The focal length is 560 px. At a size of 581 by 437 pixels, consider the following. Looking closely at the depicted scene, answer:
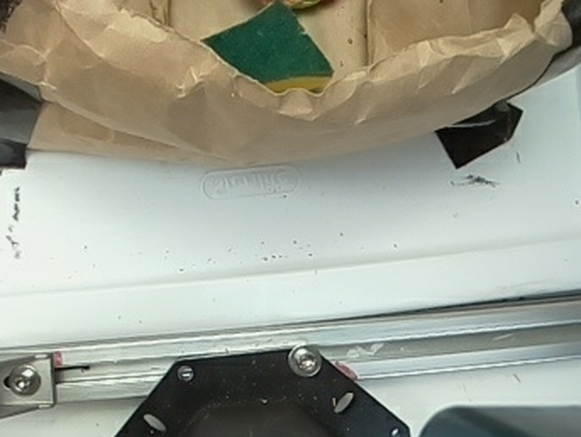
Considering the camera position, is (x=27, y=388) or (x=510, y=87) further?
(x=27, y=388)

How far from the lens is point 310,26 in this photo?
316 millimetres

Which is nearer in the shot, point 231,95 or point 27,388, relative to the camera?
point 231,95

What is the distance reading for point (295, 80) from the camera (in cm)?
28.5

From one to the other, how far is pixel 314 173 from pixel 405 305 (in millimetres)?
85

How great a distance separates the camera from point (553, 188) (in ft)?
1.065

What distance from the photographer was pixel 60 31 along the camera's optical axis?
0.532ft

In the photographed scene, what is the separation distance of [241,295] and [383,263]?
7.7cm

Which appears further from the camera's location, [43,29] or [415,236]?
[415,236]

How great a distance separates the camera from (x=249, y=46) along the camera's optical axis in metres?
0.278

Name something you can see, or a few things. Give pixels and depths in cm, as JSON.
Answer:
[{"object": "green sponge", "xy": [273, 48], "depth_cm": 28.2}, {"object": "white tray", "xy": [261, 239], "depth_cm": 30.0}]

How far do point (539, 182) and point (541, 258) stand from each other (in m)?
0.041

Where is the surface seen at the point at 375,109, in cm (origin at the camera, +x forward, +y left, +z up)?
(17.7, -2.5, 3.3)

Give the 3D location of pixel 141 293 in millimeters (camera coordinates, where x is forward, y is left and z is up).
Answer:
(288, 77, -39)

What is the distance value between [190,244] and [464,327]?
0.501 feet

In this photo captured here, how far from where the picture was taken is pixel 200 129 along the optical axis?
18.2cm

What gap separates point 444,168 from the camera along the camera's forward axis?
31.7cm

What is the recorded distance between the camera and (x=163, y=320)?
288 mm
